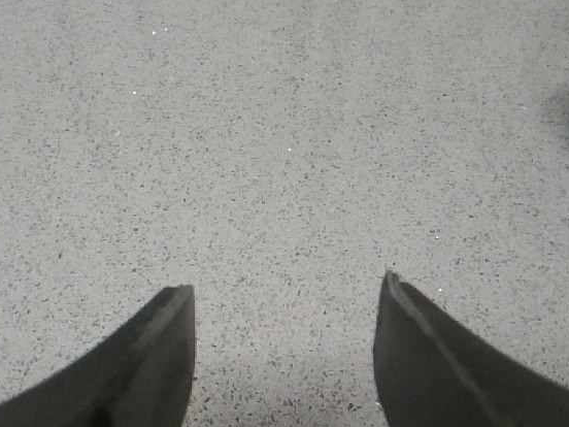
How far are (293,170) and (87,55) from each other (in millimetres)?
207

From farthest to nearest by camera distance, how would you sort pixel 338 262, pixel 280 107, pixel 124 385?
pixel 280 107, pixel 338 262, pixel 124 385

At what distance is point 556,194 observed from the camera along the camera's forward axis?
0.362 meters

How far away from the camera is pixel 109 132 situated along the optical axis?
37.8 cm

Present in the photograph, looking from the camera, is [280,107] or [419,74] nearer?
[280,107]

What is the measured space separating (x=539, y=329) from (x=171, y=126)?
285mm

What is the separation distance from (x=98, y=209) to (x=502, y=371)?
307 millimetres

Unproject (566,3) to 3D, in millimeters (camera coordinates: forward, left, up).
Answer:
(488, -273, 203)

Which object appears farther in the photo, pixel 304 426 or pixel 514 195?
pixel 514 195

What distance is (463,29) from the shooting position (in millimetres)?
460

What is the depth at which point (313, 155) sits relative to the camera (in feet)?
1.225

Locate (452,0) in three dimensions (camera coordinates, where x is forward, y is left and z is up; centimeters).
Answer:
(48.4, -16.1, 20.5)

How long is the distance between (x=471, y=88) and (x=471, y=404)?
388 mm

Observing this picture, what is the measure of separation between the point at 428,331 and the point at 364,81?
1.156 ft

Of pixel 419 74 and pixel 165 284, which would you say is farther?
pixel 419 74

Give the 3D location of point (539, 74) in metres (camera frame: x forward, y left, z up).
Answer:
(0.431, -0.217, 0.118)

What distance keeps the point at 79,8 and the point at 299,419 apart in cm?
39.6

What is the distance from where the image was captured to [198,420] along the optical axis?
0.895 feet

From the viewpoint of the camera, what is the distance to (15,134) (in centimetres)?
37.4

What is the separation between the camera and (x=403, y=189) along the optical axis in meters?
0.359

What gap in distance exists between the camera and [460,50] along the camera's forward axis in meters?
0.444

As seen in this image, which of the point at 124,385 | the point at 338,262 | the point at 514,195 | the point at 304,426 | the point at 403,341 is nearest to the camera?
the point at 124,385

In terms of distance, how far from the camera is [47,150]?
1.204 feet
